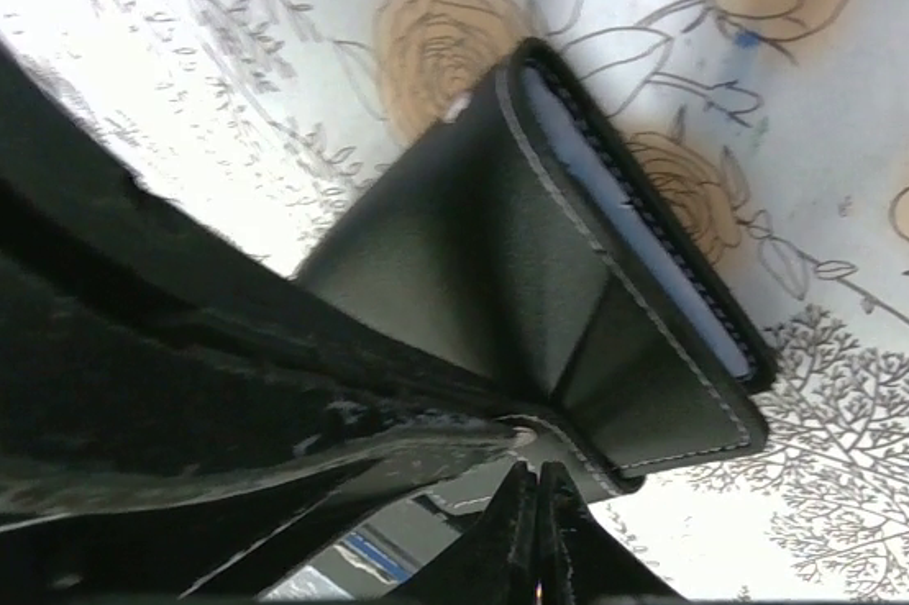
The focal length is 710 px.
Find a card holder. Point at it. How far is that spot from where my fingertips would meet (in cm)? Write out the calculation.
Where the fingertips would meet: pixel (537, 472), depth ≈ 14.9 cm
Card holder: pixel (512, 258), depth ≈ 12.3 cm
Ahead = object depth − fingertip depth = 12.3 − 14.9 = -2.6 cm
Right of the fingertips ≈ -0.4 cm
Down from the fingertips ≈ -4.0 cm
Total distance = √(ahead² + right² + down²) = √((-2.6)² + (-0.4)² + (-4.0)²) = 4.8 cm
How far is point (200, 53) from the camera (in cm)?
15.5
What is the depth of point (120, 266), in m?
0.073
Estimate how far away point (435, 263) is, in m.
0.133
